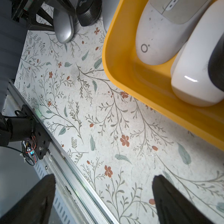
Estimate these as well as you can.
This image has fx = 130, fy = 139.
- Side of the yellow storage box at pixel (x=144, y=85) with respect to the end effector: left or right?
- Right.
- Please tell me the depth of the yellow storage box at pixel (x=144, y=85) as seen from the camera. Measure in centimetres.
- 19.1 centimetres.
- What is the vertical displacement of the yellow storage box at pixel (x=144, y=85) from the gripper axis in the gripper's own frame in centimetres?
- Up by 3.3 centimetres.
